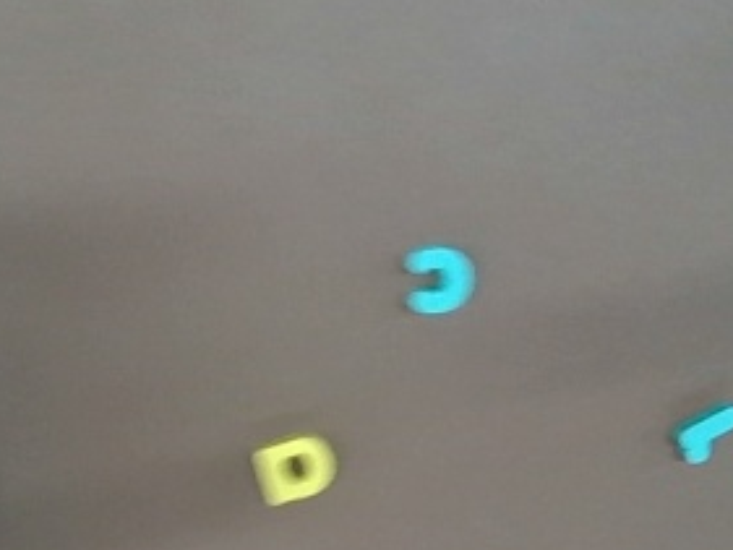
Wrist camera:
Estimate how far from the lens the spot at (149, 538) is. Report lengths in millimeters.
383 mm.
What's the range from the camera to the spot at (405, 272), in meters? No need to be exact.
0.38 m.
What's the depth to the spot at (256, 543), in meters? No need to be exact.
0.39 m.
